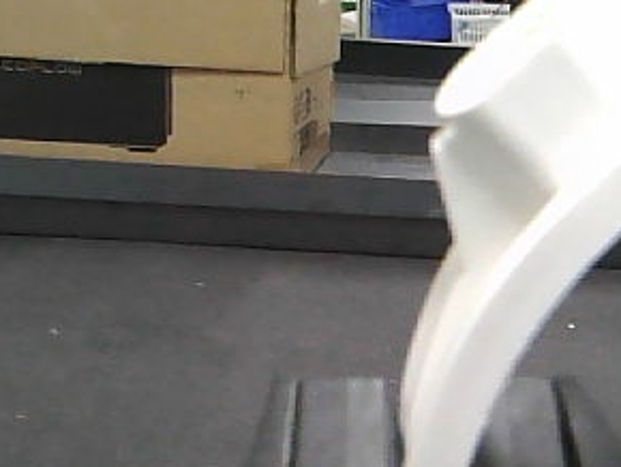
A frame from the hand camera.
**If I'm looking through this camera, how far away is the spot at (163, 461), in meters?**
Roughly 0.682 m from the viewpoint.

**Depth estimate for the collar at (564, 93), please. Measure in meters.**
Maybe 0.081 m.

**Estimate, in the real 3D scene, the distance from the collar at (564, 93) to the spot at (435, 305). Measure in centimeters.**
Close to 2.8 cm.

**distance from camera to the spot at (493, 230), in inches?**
3.4 in or so.

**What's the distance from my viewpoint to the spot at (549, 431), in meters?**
The camera is 0.097 m from the spot at (549, 431).

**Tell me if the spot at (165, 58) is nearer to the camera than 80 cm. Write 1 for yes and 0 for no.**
0

